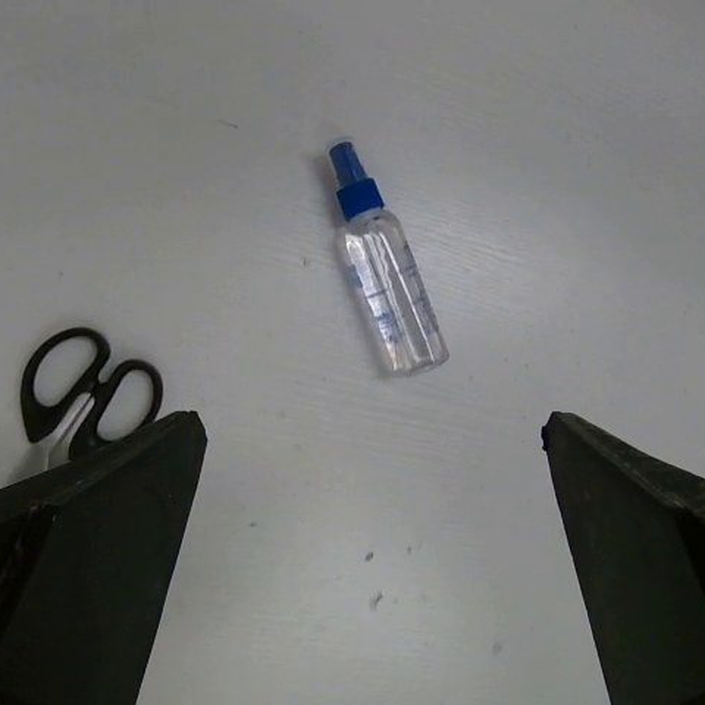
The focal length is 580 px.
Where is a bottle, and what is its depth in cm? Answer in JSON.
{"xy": [378, 257], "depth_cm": 32.5}
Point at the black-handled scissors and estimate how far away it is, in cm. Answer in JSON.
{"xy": [41, 419], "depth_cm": 28.1}
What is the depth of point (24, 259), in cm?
27.9
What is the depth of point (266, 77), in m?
0.306
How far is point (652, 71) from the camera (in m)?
0.373
